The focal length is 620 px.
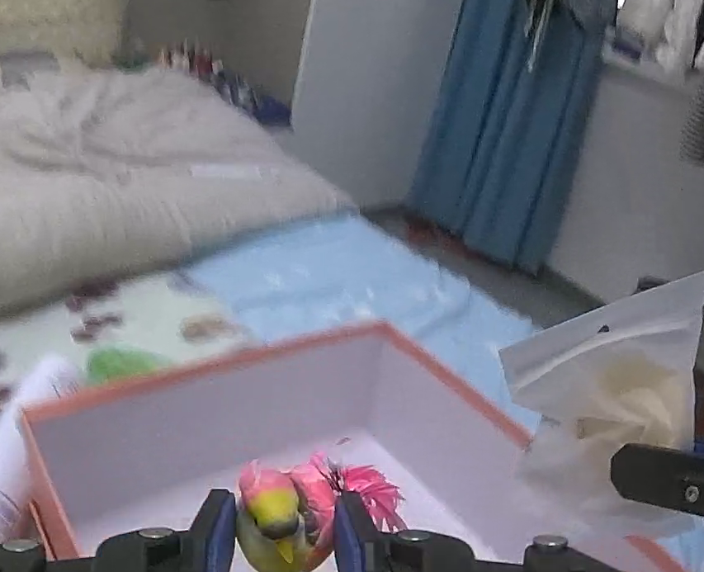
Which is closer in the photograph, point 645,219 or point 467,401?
point 467,401

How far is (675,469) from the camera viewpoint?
160 millimetres

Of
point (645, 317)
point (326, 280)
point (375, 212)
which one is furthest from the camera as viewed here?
point (375, 212)

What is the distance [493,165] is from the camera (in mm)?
2272

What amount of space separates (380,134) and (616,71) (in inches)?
36.80

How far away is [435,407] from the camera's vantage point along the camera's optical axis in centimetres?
48.6

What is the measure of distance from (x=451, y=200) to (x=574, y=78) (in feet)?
2.408

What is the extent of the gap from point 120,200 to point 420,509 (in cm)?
49.6

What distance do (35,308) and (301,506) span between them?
1.925 ft

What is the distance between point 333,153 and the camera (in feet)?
7.125

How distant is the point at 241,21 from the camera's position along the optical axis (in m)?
2.018

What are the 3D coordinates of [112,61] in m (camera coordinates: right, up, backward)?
(-0.748, 0.747, -1.805)

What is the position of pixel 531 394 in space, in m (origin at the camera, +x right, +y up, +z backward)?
(0.062, -0.036, -0.204)

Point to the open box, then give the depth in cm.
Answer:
[205,437], 44.5 cm

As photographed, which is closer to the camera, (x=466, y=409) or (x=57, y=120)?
(x=466, y=409)

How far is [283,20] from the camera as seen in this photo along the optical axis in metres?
1.881

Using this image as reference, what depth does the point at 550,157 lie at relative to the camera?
2.187m

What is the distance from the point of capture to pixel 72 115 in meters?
1.011
